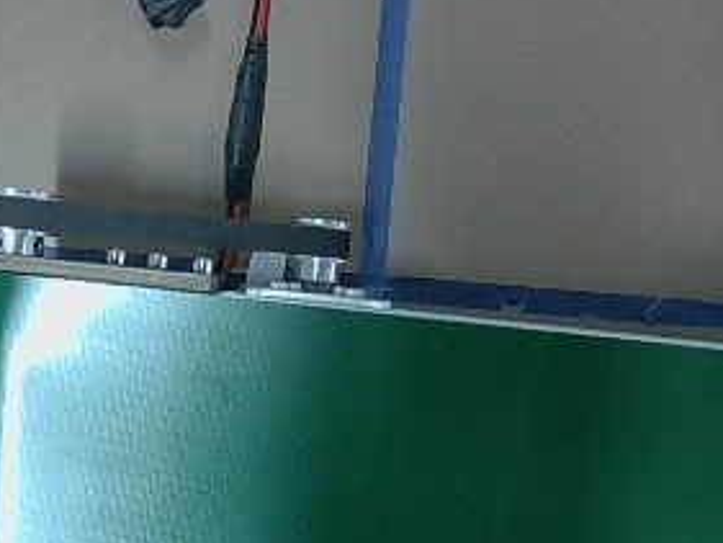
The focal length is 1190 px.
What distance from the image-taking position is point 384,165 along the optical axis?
45.0cm

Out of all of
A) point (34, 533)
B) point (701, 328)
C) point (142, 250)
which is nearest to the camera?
point (34, 533)

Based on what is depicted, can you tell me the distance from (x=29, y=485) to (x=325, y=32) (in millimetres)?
196

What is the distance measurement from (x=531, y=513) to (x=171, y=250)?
0.518 ft

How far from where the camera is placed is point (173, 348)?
0.38 m

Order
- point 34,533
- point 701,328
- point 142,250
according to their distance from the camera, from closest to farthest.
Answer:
point 34,533 → point 142,250 → point 701,328

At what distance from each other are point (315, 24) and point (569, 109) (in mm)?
99

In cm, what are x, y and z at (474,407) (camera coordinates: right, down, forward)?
(3.6, 4.4, 38.1)

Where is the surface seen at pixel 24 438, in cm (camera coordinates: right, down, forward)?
(-10.9, 5.4, 37.6)

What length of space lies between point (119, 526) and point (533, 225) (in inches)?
7.44

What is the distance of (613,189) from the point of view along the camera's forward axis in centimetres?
45.3

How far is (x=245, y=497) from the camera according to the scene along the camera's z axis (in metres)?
0.38

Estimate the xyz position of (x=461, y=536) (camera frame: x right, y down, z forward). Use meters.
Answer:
(0.032, 0.085, 0.382)

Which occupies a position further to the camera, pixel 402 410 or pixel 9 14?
pixel 9 14

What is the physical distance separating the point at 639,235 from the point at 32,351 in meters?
0.23

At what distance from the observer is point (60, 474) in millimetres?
377

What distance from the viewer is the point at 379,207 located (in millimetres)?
450

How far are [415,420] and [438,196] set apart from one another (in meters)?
0.10

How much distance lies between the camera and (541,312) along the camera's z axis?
0.45m

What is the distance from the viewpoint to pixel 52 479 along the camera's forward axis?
0.38 metres

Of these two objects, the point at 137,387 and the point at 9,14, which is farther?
the point at 9,14

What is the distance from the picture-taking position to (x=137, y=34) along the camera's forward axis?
1.461ft

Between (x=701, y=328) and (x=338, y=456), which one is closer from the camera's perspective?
(x=338, y=456)
